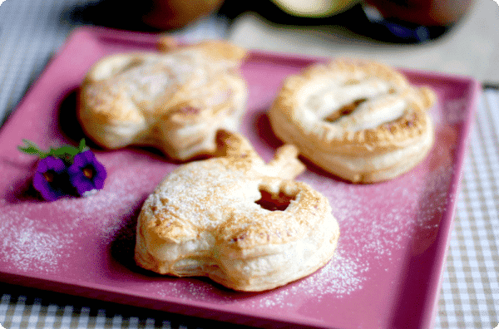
Q: Not the length, the width: how wide is the purple pansy flower seen at 86,174 in millimetres? Digits only.
A: 22
Q: will need to grip the pastry with hole in center seen at 236,221, how wide is it
Use millimetres. Digits only.
A: 92
Q: What's the camera depth reading for the purple pansy flower seen at 86,174 in millimetres? Digits only.
A: 391
